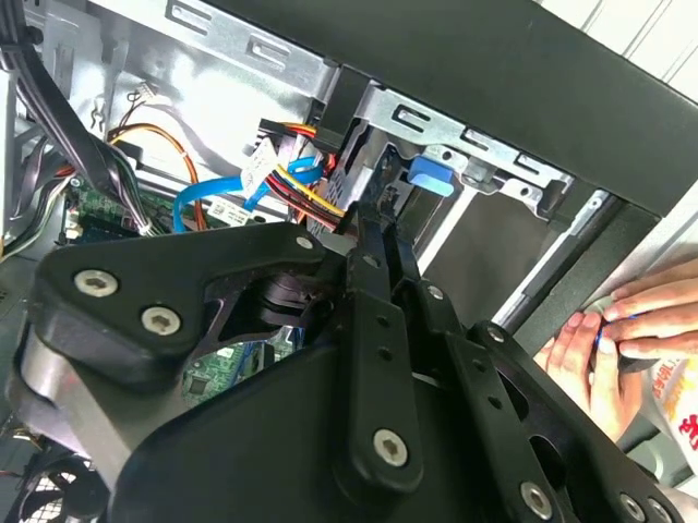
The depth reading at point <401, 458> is 63 mm.
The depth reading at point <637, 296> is 384 mm.
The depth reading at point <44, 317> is 66 mm.
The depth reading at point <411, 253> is 142 mm.
